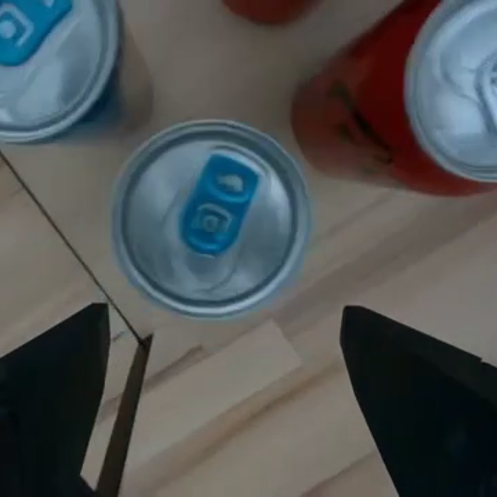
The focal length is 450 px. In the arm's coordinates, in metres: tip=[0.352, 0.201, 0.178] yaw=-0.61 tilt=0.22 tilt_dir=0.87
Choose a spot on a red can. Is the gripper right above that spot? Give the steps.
Red can: at (470, 95)
Spot straight below the gripper: (207, 245)
Offset right in the picture ≈ 0.061 m
Offset up in the picture ≈ 0.059 m
Picture right, in the arm's axes = (cos(yaw), sin(yaw)) = (cos(-0.61), sin(-0.61)) = (0.820, -0.573)
Picture up, in the arm's axes = (-sin(yaw), cos(yaw)) = (0.573, 0.820)
Move = offset right × picture right + offset up × picture up = 0.061 × (0.820, -0.573) + 0.059 × (0.573, 0.820) = (0.084, 0.013) m
Target = tip + move = (0.352, 0.201) + (0.084, 0.013) = (0.436, 0.214) m
Distance to move = √(0.084² + 0.013²) = 0.085 m
Lined up (within 0.02 m)? 0.085 ≥ 0.02, so no
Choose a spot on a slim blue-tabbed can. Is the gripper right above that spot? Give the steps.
Slim blue-tabbed can: at (211, 218)
Spot straight below the gripper: (207, 245)
Offset right in the picture ≈ -0.007 m
Offset up in the picture ≈ 0.027 m
Picture right, in the arm's axes = (cos(yaw), sin(yaw)) = (cos(-0.61), sin(-0.61)) = (0.820, -0.573)
Picture up, in the arm's axes = (-sin(yaw), cos(yaw)) = (0.573, 0.820)
Move = offset right × picture right + offset up × picture up = -0.007 × (0.820, -0.573) + 0.027 × (0.573, 0.820) = (0.010, 0.026) m
Target = tip + move = (0.352, 0.201) + (0.010, 0.026) = (0.362, 0.227) m
Distance to move = √(0.010² + 0.026²) = 0.028 m
Lined up (within 0.02 m)? 0.028 ≥ 0.02, so no
